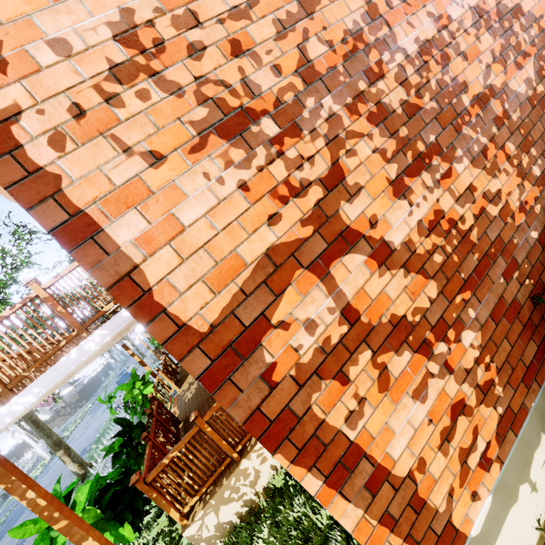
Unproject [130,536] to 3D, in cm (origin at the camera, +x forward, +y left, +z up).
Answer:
(497, 259, -481)

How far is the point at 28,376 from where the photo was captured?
5488mm

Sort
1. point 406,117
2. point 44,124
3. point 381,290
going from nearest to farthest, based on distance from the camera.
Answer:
point 44,124
point 381,290
point 406,117

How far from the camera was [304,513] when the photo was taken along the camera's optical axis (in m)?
3.64

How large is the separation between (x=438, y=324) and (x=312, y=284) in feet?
3.55

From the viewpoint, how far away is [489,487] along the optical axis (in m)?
2.06

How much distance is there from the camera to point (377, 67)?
2059 mm

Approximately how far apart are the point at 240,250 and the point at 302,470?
1327 millimetres

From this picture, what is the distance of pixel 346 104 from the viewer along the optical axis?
1.93 metres

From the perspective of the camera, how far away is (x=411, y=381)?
6.26ft

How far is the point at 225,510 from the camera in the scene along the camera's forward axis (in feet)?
13.8

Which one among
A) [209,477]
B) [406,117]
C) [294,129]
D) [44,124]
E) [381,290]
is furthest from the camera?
[209,477]

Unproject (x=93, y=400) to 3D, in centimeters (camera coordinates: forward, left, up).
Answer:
(4084, 2687, -1921)

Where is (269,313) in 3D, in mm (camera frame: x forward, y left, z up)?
(1601, 18, -243)

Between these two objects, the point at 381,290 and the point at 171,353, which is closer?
the point at 171,353

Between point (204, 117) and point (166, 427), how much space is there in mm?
6766

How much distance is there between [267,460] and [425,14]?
5.89 meters

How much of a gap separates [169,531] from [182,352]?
628 cm

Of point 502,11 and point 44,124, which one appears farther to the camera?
point 502,11

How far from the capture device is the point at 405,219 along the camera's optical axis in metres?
2.02

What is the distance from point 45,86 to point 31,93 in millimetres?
73

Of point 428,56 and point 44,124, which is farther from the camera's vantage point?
point 428,56

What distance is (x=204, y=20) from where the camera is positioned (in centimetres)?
163
